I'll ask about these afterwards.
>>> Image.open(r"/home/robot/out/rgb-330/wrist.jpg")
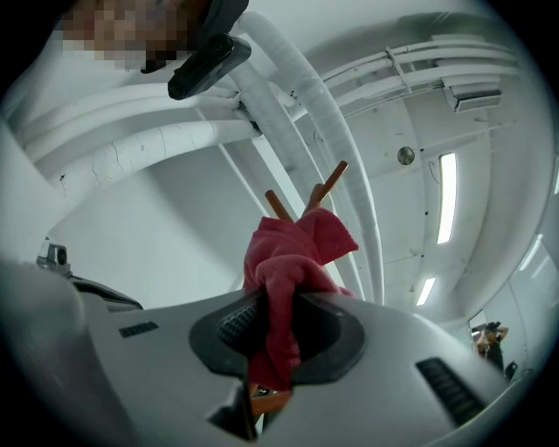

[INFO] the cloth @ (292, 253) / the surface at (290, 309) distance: 45 millimetres
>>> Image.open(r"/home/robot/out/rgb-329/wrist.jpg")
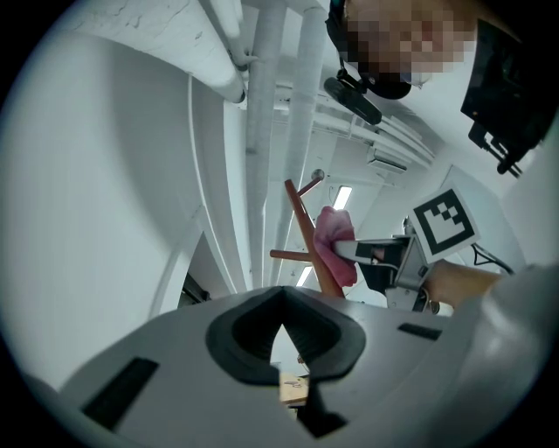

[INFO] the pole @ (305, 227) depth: 281 millimetres
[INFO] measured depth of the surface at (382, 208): 2610 millimetres
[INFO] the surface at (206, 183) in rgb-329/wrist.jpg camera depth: 696 millimetres
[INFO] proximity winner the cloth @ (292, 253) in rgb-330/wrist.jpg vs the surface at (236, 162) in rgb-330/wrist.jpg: the cloth @ (292, 253) in rgb-330/wrist.jpg
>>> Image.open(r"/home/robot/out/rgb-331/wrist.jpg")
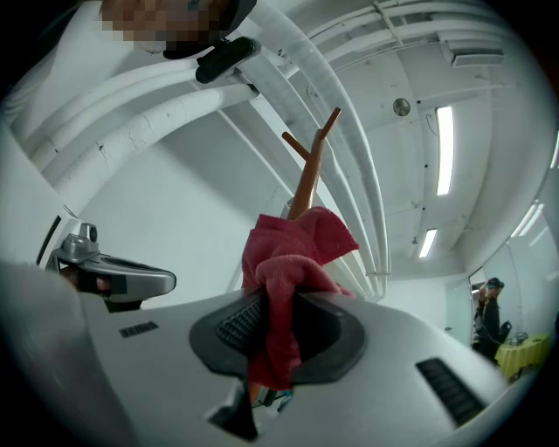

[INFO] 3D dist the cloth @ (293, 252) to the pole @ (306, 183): 147 millimetres
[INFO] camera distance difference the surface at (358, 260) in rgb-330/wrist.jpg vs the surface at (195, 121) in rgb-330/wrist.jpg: 1772 millimetres
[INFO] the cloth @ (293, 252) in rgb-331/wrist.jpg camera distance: 103 millimetres
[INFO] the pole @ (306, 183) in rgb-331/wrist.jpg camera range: 213 millimetres
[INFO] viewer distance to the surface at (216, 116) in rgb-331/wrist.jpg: 565 millimetres
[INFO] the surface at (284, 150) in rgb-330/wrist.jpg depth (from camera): 529 millimetres
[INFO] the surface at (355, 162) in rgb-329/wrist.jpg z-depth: 2039 millimetres
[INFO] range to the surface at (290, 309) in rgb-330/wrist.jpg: 92 millimetres
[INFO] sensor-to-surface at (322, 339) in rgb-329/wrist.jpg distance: 62 millimetres
